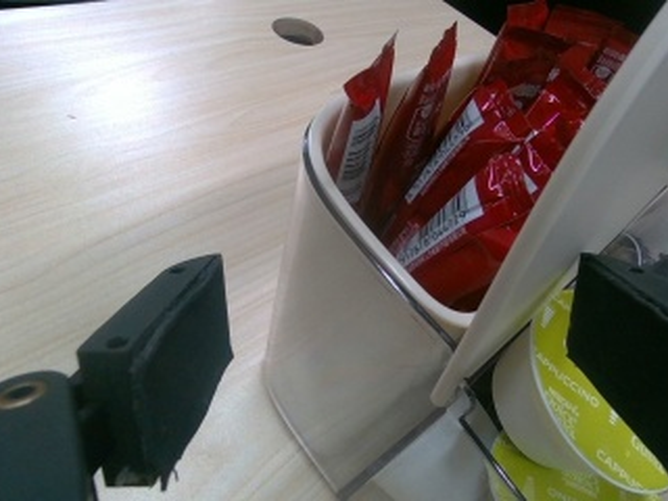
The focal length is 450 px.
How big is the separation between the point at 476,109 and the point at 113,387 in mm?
107

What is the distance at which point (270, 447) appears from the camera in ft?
0.65

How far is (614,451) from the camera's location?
0.11 m

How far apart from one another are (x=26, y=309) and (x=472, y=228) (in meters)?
0.21

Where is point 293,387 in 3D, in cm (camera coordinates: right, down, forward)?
(-1.6, 5.4, 17.8)

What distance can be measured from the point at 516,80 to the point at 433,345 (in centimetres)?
10.5

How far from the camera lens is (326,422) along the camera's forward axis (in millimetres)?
164

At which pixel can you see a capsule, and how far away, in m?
(550, 345), 0.119 m

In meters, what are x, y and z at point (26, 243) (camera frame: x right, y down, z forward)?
(-0.153, -0.004, 0.231)

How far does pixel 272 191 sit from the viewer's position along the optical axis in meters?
0.29

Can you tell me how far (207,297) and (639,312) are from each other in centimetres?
7.3

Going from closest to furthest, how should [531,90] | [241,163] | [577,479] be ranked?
[577,479] → [531,90] → [241,163]

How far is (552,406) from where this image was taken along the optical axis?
0.354 ft

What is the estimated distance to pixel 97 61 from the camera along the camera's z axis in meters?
0.33

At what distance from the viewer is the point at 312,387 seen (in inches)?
6.36

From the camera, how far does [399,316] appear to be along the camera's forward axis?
0.10 meters

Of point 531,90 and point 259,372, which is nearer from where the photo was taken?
point 531,90

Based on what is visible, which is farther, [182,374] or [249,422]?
[249,422]
